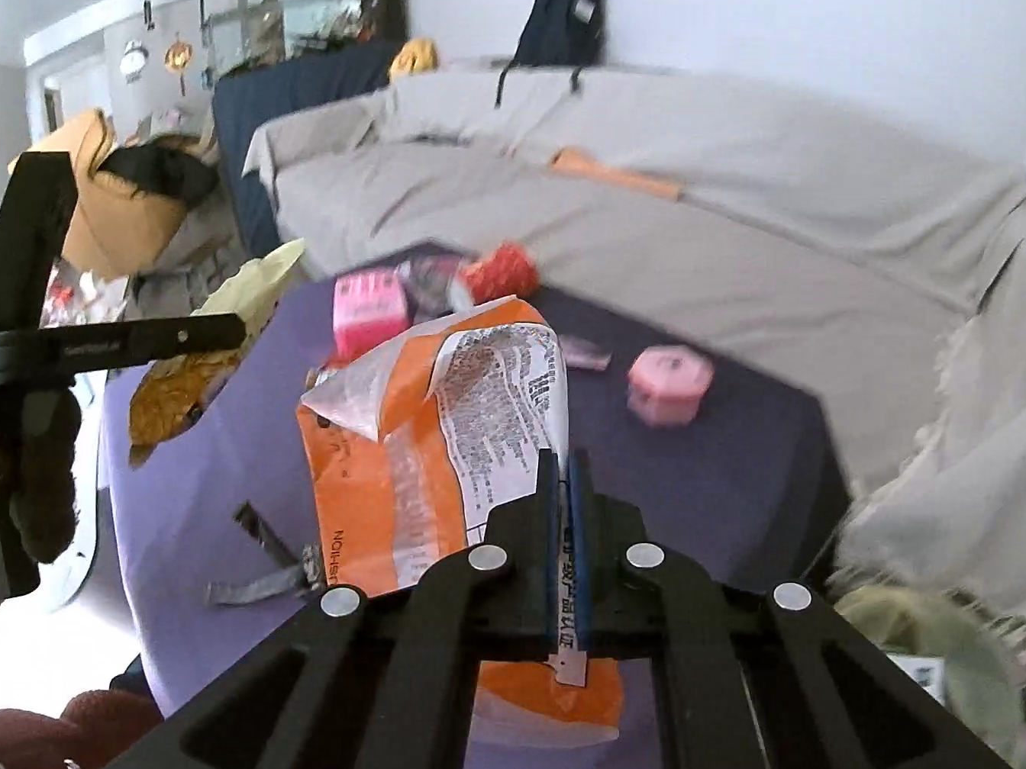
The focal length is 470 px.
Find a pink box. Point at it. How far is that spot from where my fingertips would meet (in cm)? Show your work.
Where the fingertips would meet: pixel (561, 476), depth ~ 12.9 cm
Pink box: pixel (669, 379), depth ~ 36.7 cm
Forward = object depth - fingertip depth = 36.7 - 12.9 = 23.8 cm
Right of the fingertips ~ 8.8 cm
Down from the fingertips ~ -1.0 cm
Total distance = sqrt(forward**2 + right**2 + down**2) = sqrt(23.8**2 + 8.8**2 + (-1.0)**2) = 25.4 cm
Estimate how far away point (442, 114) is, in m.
1.612
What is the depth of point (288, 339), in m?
0.469
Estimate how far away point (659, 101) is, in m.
0.994
